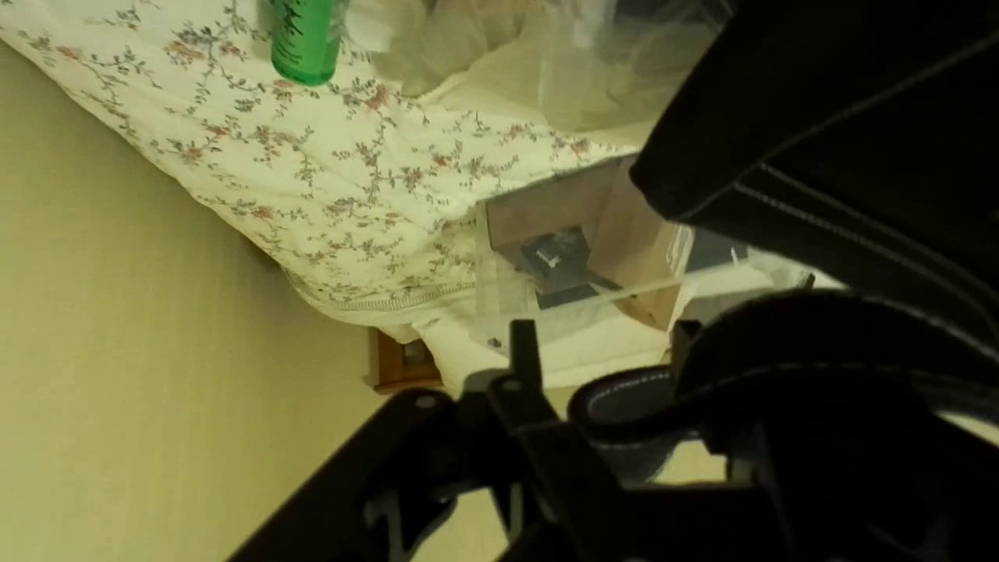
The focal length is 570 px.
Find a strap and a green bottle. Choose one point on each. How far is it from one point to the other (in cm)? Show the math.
Strap: pixel (781, 375), depth ~ 12.4 cm
Green bottle: pixel (307, 38), depth ~ 59.2 cm
Offset in the image plane ~ 38.0 cm
Depth offset = 59.2 - 12.4 = 46.8 cm
Straight-line distance = sqrt(offset in the image plane**2 + depth offset**2) = sqrt(38.0**2 + 46.8**2) = 60.3 cm
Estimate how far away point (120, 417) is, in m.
0.914
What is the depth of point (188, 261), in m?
1.097
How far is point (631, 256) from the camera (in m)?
0.906
